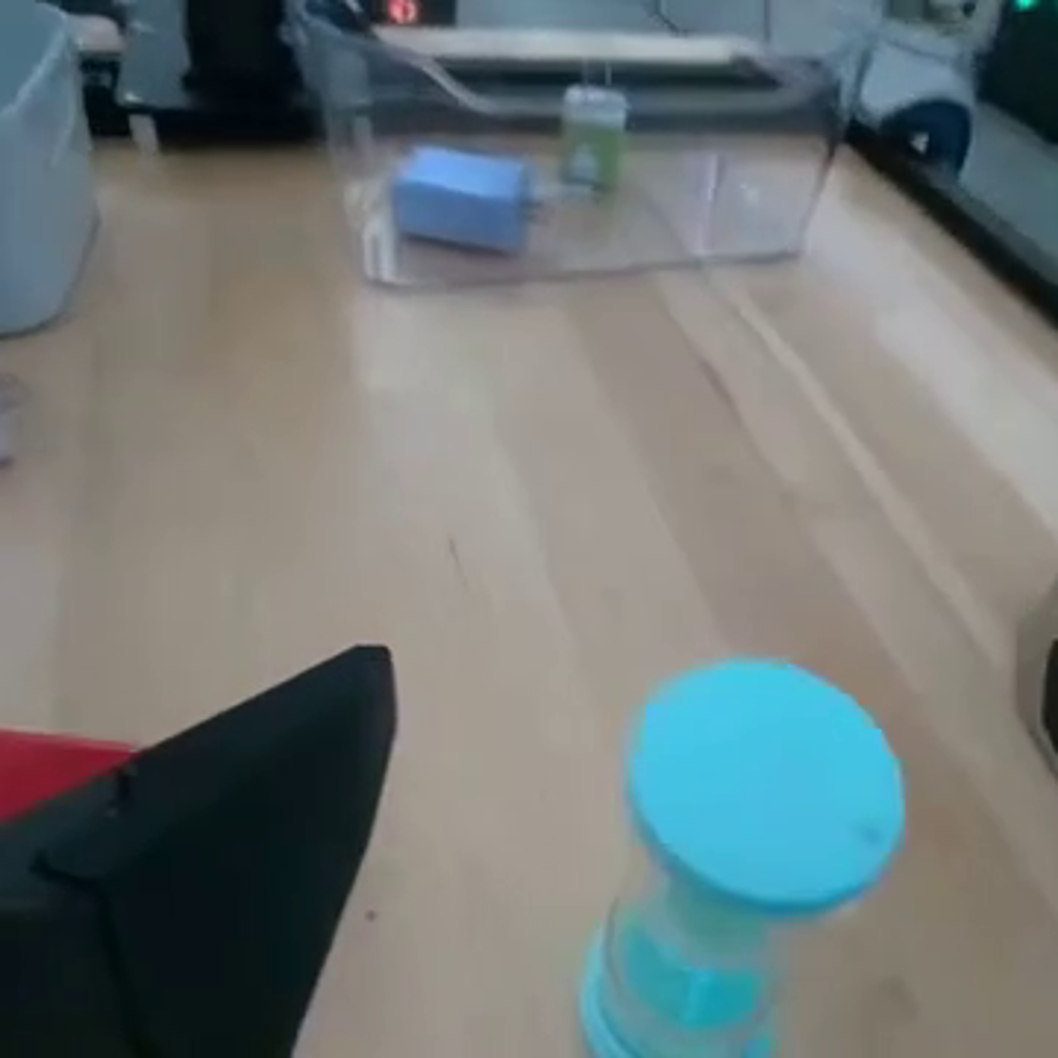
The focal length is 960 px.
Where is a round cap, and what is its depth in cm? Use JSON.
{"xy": [768, 806], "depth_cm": 14.6}
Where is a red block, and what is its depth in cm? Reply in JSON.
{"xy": [16, 765], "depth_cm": 20.9}
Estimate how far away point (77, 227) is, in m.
0.40
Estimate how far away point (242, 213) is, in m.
0.46
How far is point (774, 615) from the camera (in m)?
0.31
